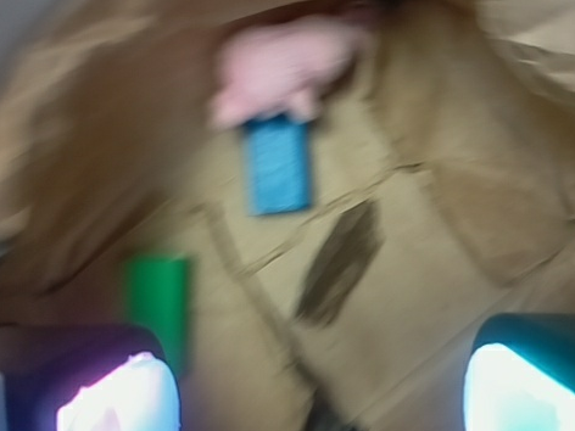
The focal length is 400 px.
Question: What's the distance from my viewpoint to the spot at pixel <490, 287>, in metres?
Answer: 0.195 m

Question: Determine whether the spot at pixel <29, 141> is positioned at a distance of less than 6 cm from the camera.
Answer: no

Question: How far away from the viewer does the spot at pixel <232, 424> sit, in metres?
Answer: 0.209 m

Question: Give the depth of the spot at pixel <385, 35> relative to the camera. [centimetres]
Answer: 20.4 cm

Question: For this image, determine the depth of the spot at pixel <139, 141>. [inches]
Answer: 8.3 in

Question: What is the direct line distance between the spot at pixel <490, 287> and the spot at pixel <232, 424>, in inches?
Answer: 5.9 in

